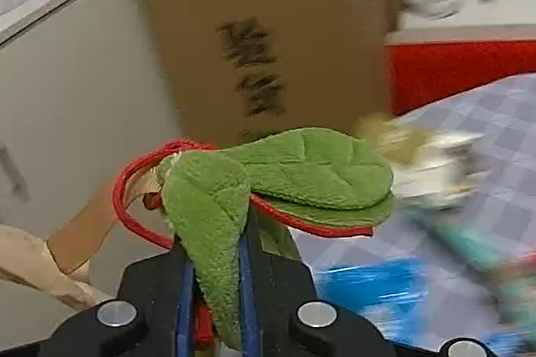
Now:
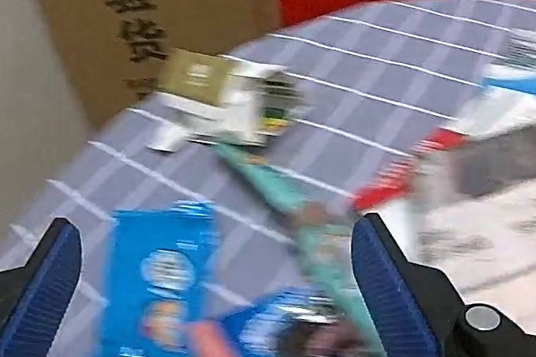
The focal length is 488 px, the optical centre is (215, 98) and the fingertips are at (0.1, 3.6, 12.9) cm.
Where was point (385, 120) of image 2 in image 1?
out of view
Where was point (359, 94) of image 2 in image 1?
[526, 160]
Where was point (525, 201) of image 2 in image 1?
out of view
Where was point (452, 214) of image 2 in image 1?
out of view
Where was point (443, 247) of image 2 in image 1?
out of view
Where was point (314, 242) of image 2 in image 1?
[513, 294]
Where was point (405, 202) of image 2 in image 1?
out of view
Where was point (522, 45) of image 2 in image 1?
out of view
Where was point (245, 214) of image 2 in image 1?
[442, 270]
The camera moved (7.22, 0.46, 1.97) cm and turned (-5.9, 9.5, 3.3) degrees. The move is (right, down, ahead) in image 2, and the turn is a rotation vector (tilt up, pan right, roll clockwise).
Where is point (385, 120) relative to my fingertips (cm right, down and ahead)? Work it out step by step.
Match in image 1: out of view, so can't triangulate
Estimated depth ≈ 27.0 cm
Right of the camera ≈ 9.8 cm
Down from the camera ≈ 1.3 cm
From the fingertips = (right, down, depth) - fingertips = (9.8, 1.3, 27.0) - (0.1, 3.6, 12.9) = (9.7, -2.3, 14.1) cm
Between the fingers? no
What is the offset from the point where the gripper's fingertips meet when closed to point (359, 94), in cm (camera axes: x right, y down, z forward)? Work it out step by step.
Match in image 1: (526, 160)
Lens distortion: too large to triangulate
Estimated depth ≈ 29.4 cm
Right of the camera ≈ 8.9 cm
Down from the camera ≈ -0.3 cm
From the fingertips = (right, down, depth) - fingertips = (8.9, -0.3, 29.4) - (0.1, 3.6, 12.9) = (8.8, -3.9, 16.5) cm
Between the fingers? no
